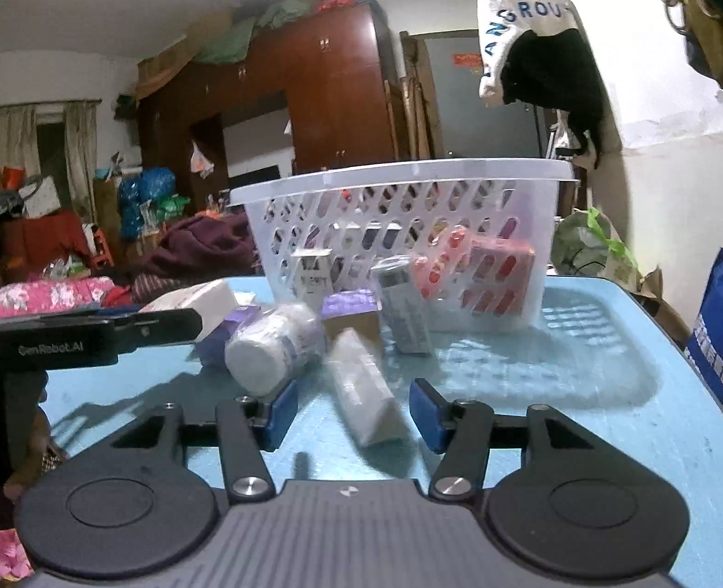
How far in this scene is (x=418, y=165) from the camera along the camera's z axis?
213 millimetres

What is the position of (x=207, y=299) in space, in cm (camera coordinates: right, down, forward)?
(-9.8, 0.3, 20.5)

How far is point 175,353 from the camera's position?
27.9 centimetres

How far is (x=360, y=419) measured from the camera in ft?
0.46

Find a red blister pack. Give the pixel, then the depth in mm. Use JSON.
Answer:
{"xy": [487, 276], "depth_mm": 240}

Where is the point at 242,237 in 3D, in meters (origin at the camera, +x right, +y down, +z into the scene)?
(-0.431, -0.208, 1.193)

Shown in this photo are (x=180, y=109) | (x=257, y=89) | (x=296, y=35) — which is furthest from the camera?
(x=180, y=109)

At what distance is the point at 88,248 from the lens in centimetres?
265.0

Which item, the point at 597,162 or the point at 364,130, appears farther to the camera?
the point at 364,130

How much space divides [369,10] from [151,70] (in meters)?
2.52

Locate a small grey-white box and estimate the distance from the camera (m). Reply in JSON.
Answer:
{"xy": [404, 313], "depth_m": 0.228}

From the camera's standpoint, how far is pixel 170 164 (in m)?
2.99

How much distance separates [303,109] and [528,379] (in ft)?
8.95

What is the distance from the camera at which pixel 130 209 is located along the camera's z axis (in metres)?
2.81

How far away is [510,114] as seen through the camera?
7.389 ft

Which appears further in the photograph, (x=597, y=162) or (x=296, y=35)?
(x=296, y=35)

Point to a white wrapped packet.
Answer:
[365,397]

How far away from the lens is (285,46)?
2.25 metres

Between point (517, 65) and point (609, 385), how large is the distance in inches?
47.81

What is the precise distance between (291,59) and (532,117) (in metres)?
1.97
